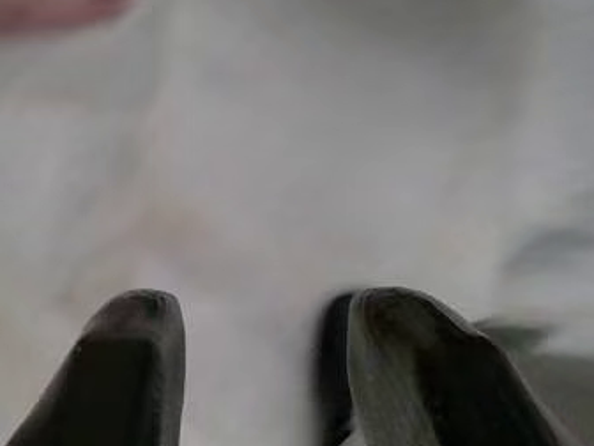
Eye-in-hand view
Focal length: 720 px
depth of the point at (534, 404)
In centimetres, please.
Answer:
7.0
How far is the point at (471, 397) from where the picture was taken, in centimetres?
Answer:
6.9
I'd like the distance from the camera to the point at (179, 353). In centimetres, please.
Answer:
9.2
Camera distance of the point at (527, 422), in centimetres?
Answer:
6.6
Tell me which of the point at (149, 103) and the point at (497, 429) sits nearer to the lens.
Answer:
point at (497, 429)
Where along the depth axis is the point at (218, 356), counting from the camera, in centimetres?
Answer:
63.4
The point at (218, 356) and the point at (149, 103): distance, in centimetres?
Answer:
24.2
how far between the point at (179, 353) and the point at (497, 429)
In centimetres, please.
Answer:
4.2
